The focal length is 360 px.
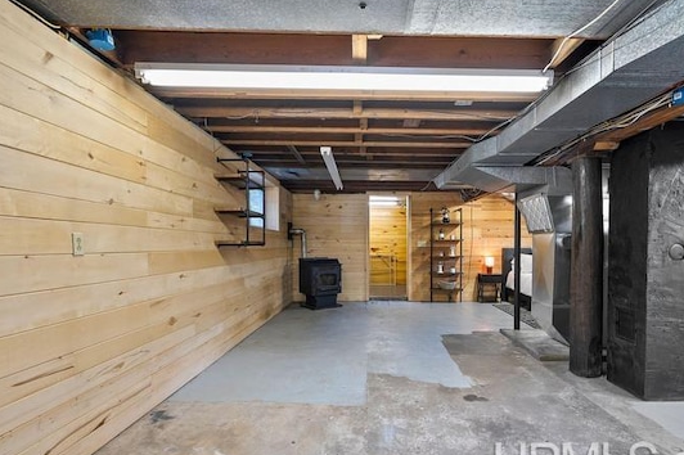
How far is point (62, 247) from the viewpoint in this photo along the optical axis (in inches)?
71.0

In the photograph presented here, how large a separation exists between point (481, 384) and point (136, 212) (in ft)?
9.09

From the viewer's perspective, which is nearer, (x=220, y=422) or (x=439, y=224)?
(x=220, y=422)

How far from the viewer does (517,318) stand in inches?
172

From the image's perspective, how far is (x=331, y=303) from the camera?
629cm

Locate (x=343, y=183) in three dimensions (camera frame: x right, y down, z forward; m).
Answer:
(0.06, -0.76, 6.18)

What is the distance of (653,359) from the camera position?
2348 mm

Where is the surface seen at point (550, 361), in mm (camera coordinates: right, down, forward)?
(2016, 1293, 3235)

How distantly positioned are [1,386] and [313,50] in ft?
6.94

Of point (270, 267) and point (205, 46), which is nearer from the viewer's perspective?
point (205, 46)

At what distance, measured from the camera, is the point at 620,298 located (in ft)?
8.68

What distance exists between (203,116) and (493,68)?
2191 mm

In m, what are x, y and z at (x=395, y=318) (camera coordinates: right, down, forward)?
(0.83, 1.39, 5.34)

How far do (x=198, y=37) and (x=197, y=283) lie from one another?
1825 mm

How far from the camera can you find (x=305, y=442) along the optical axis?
1.97m

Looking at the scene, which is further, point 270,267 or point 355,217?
point 355,217

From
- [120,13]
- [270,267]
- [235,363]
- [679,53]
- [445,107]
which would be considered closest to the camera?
[679,53]

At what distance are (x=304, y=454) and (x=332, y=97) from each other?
7.11 ft

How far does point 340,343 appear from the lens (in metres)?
3.99

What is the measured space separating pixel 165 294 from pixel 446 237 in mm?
5368

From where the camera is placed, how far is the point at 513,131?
286cm

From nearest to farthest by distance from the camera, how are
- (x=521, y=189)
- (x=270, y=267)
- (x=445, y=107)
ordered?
1. (x=445, y=107)
2. (x=521, y=189)
3. (x=270, y=267)

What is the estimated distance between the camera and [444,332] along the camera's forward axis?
4440 millimetres
